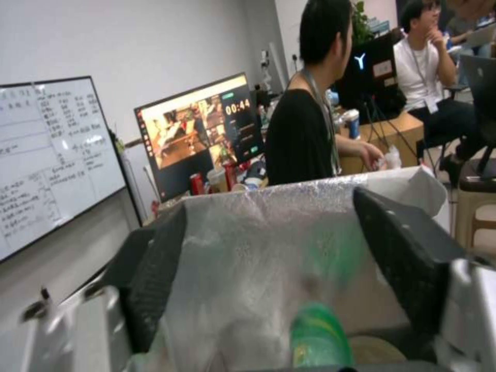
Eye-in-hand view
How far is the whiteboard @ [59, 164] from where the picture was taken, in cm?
208.9 centimeters
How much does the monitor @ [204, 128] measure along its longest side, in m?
0.599 meters
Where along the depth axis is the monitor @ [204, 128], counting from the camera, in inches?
51.3 inches
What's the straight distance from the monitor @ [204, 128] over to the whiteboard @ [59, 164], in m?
1.561 meters
